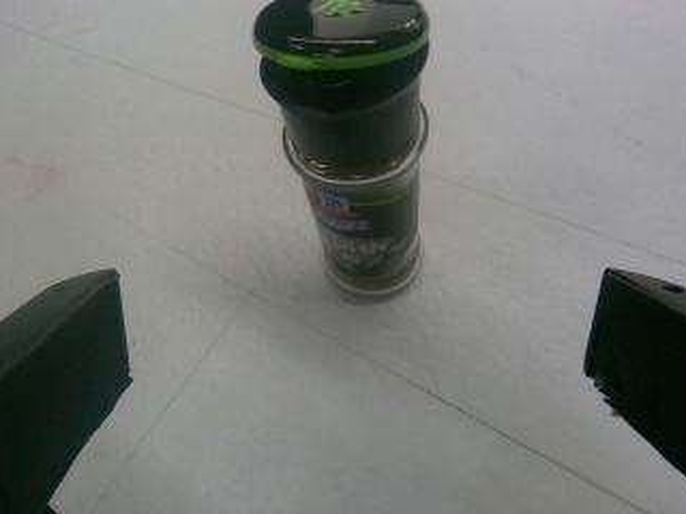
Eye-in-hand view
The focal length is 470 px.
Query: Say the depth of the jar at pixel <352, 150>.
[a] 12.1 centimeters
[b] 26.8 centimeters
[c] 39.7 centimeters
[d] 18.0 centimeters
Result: [a]
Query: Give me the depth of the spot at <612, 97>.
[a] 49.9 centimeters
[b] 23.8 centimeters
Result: [b]
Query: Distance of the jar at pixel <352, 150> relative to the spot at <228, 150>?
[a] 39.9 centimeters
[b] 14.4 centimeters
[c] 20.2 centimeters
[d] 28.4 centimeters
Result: [b]
